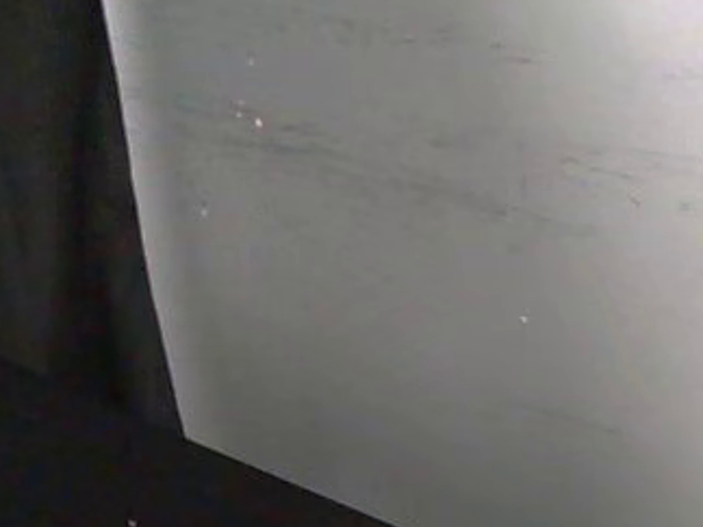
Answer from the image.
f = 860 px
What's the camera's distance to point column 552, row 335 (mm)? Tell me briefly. From the lens, point column 552, row 335 is about 784 mm away.
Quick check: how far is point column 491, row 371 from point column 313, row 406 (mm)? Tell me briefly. The distance from point column 491, row 371 to point column 313, row 406 is 251 mm.
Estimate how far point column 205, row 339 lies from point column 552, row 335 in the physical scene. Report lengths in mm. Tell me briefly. From point column 552, row 335 to point column 205, row 339 it is 469 mm.
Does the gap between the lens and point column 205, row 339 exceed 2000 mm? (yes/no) no
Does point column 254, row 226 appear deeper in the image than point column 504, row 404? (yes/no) yes
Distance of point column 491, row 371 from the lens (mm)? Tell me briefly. The z-distance from the camera to point column 491, row 371 is 836 mm.
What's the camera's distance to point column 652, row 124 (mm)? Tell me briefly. The z-distance from the camera to point column 652, row 124 is 681 mm.
